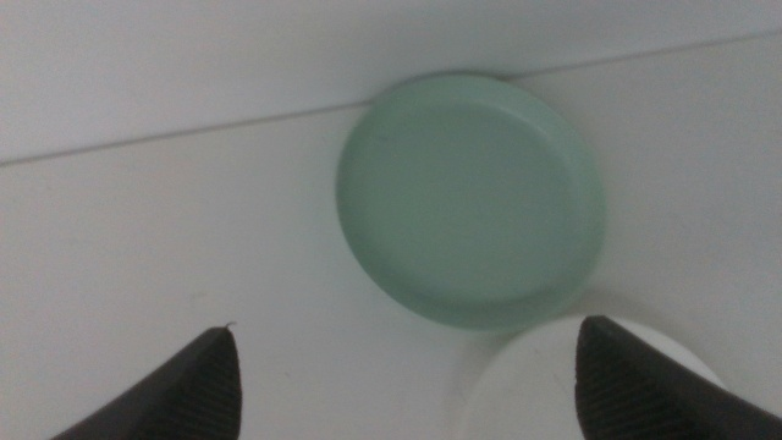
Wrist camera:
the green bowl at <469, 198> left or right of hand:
right
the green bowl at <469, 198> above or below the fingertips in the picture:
above
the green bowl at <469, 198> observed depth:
42 cm
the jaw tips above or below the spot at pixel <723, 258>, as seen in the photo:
below
